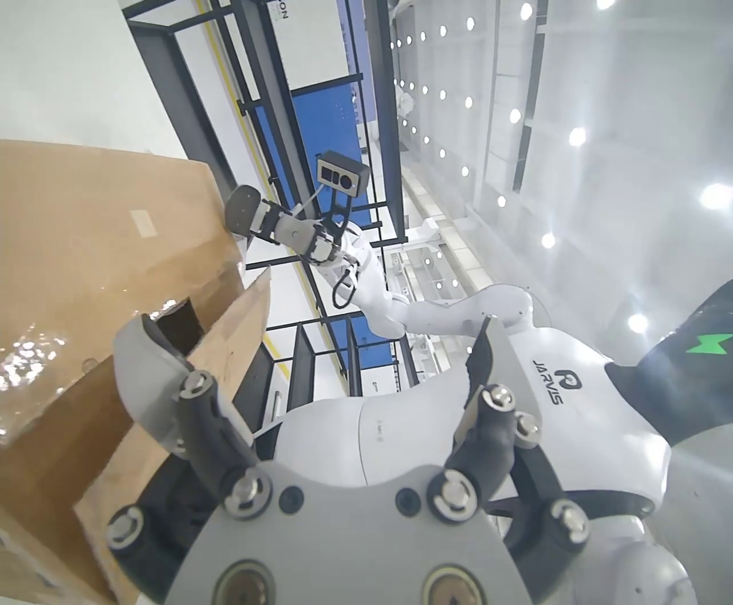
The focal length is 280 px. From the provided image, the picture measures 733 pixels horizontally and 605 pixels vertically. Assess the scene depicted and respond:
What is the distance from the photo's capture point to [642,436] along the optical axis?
0.323 m

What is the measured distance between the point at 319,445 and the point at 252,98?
2898mm

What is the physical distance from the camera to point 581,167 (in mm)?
3649

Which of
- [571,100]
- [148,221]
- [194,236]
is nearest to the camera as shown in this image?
[148,221]

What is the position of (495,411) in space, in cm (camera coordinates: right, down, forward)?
(3.9, 2.8, 7.3)

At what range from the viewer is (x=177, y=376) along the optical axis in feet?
0.253

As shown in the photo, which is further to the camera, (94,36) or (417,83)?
(417,83)

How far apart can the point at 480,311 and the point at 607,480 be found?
35.2cm

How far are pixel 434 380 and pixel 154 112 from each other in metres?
0.718

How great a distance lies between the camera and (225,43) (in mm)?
2059

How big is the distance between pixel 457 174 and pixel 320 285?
436.6cm

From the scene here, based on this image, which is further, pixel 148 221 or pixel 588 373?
pixel 588 373

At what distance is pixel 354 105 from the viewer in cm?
247.5

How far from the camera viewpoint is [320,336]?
3.916 meters

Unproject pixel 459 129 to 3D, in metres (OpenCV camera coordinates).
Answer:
(2.197, -3.574, 5.353)

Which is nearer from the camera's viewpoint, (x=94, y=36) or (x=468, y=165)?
(x=94, y=36)

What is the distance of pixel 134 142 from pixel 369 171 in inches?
15.01

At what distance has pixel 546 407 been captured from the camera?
1.167ft

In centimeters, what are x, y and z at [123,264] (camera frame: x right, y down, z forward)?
(-14.7, -2.8, 17.2)

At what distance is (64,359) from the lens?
12.5cm

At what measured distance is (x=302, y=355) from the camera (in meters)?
1.769

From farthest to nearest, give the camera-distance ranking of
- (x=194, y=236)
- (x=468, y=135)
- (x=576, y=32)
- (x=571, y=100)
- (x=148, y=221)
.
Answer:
(x=468, y=135), (x=571, y=100), (x=576, y=32), (x=194, y=236), (x=148, y=221)

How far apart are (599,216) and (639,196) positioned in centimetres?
57.5
